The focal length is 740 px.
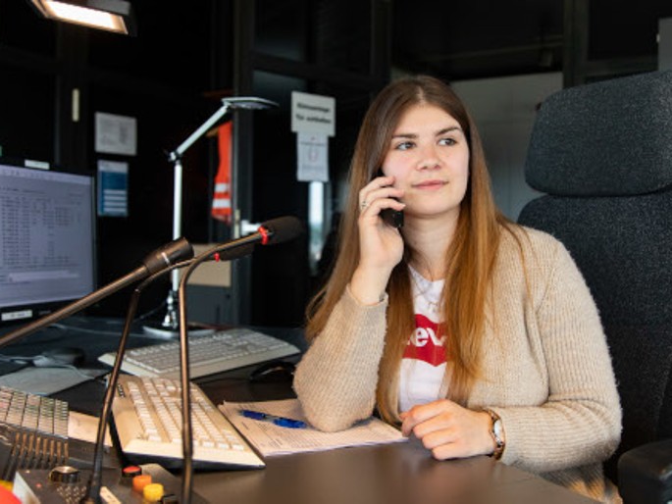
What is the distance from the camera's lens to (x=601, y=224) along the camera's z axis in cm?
141

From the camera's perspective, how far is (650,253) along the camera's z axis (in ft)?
4.32

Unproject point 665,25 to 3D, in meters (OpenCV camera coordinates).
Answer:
(1.45, -1.00, 3.25)

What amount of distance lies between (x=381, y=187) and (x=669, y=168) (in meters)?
0.50

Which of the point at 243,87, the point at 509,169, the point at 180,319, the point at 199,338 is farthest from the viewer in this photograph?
the point at 509,169

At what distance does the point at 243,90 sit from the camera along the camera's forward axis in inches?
138

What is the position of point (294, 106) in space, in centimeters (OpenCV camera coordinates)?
(-22, -77, 389)

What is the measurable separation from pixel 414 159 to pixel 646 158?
1.34 feet

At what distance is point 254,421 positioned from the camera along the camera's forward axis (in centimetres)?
112

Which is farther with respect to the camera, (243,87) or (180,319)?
(243,87)

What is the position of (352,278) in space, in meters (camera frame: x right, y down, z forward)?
(0.03, 0.05, 1.31)

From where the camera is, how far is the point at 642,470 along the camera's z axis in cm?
99

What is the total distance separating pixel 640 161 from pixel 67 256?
1.30 metres

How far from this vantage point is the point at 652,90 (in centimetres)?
128

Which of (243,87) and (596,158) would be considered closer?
(596,158)

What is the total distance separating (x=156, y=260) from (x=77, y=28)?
326 cm

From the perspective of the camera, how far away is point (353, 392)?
1.20 m

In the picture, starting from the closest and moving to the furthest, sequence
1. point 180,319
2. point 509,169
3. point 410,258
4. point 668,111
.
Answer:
1. point 180,319
2. point 668,111
3. point 410,258
4. point 509,169

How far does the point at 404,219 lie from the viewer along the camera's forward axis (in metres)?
1.44

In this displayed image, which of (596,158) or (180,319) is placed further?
(596,158)

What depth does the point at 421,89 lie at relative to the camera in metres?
1.45

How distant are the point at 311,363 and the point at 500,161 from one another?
550cm

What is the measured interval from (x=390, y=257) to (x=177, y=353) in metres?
0.57
